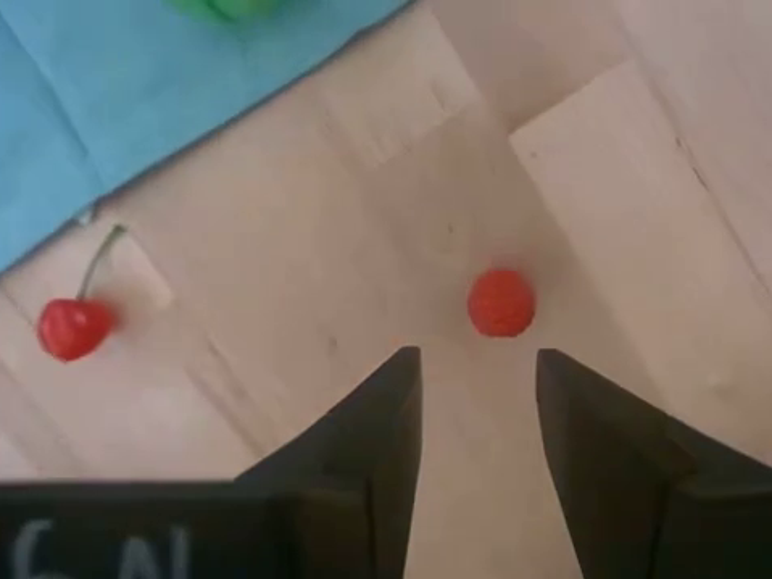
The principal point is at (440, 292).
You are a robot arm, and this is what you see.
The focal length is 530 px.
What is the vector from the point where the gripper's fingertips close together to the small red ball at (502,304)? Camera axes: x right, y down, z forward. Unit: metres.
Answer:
(0.011, -0.013, 0.064)
